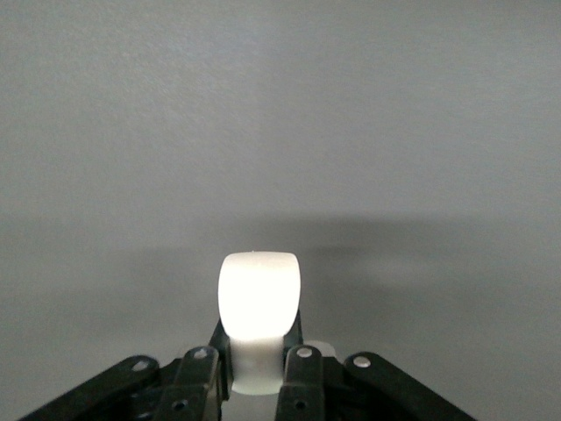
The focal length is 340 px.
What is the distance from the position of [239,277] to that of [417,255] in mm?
185

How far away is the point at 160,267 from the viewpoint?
274 millimetres

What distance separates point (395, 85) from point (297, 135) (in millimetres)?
83

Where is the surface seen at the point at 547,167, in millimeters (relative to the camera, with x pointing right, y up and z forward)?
(214, 38, 273)

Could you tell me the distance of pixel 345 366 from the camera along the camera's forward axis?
0.367ft

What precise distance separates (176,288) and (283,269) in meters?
0.154

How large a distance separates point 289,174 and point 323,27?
0.109m

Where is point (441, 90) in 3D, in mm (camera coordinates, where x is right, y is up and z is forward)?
(121, 94, 258)

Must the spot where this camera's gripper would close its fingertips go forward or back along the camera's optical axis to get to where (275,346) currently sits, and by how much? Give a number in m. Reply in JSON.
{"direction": "back", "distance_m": 0.023}

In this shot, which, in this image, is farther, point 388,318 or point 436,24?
point 388,318

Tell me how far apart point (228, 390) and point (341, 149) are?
0.189 metres

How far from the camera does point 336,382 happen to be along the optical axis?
0.358 ft

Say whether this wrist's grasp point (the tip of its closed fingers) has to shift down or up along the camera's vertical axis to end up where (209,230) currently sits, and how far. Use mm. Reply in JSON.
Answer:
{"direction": "up", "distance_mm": 50}

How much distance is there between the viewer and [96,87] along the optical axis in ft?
0.807

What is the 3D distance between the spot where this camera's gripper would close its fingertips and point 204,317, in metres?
0.134

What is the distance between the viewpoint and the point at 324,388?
0.329ft

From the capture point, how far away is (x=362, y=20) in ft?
0.806

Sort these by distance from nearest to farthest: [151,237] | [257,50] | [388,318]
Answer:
[257,50]
[151,237]
[388,318]

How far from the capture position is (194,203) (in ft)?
0.871

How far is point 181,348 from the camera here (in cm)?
28.6

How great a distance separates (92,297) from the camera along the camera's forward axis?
27.6 centimetres

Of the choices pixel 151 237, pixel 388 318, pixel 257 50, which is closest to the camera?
pixel 257 50

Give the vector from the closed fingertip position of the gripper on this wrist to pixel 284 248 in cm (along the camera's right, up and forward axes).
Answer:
(1.1, 3.4, 11.1)

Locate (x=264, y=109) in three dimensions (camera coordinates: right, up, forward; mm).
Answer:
(-14, 79, 254)

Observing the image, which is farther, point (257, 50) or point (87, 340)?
point (87, 340)

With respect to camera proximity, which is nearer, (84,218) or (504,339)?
(84,218)

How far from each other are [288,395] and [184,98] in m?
0.222
